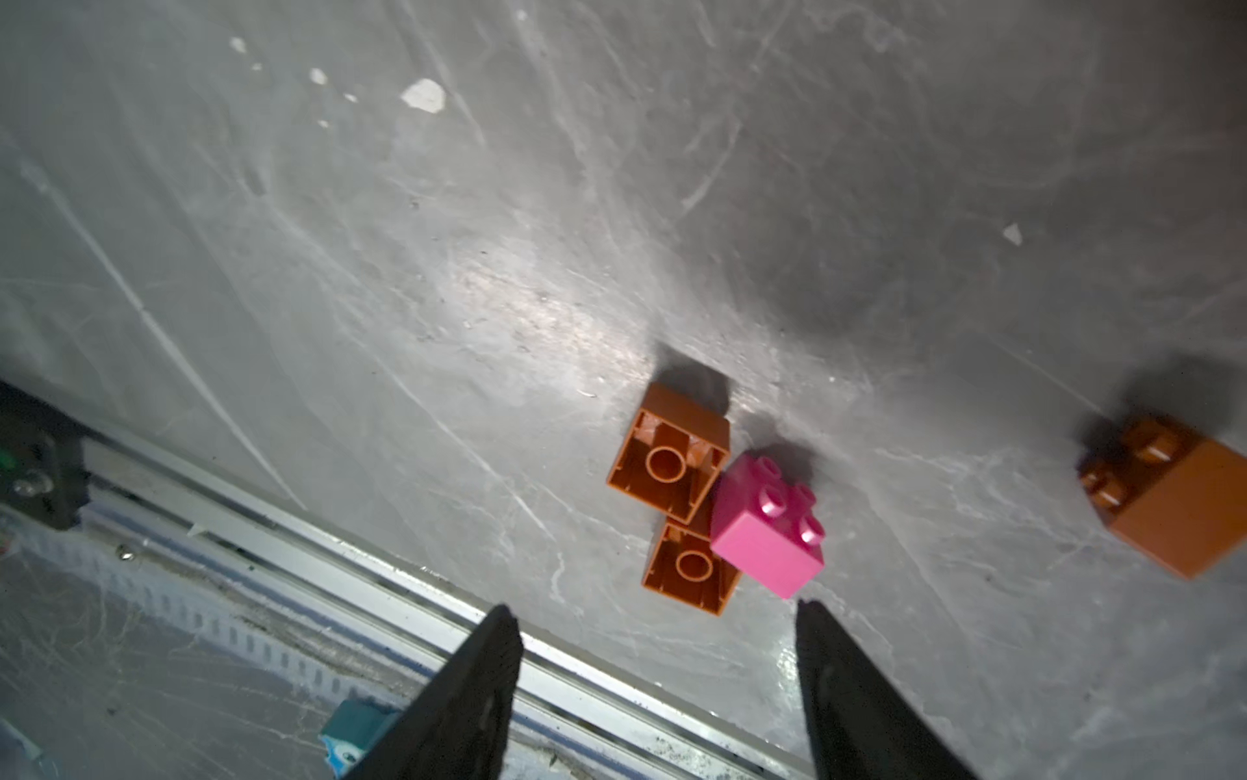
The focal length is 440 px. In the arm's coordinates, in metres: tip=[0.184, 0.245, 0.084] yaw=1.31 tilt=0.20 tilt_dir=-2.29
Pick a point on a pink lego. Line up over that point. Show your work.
Pink lego: at (768, 534)
Where the gripper would land: (685, 476)
Error right in the picture ≈ 0.027 m
Error up in the picture ≈ -0.009 m
Picture right, in the arm's axes = (cos(yaw), sin(yaw)) = (cos(1.31), sin(1.31)) = (0.258, 0.966)
Picture up, in the arm's axes = (-sin(yaw), cos(yaw)) = (-0.966, 0.258)
Move = error right * picture right + error up * picture up = 0.027 * (0.258, 0.966) + (-0.009) * (-0.966, 0.258) = (0.016, 0.024) m
New position = tip + move = (0.184, 0.245) + (0.016, 0.024) = (0.200, 0.269) m
Length of the move = sqrt(0.016^2 + 0.024^2) = 0.029 m
Lined up before the move (within 0.02 m)? 0.029 >= 0.02, so no
